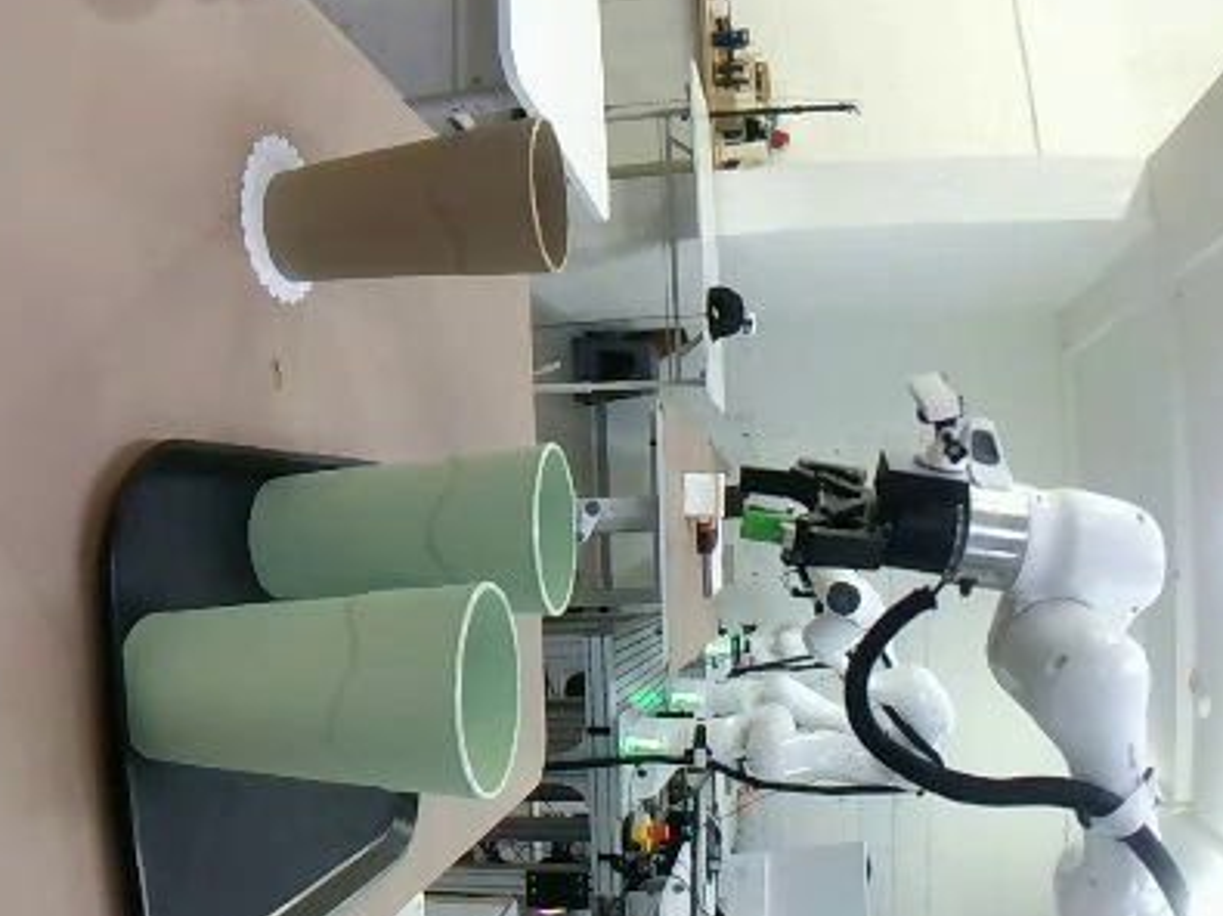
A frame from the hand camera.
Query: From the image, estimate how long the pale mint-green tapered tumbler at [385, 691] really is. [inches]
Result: 6.6 inches.
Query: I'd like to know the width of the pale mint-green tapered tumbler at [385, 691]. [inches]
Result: 2.8 inches.
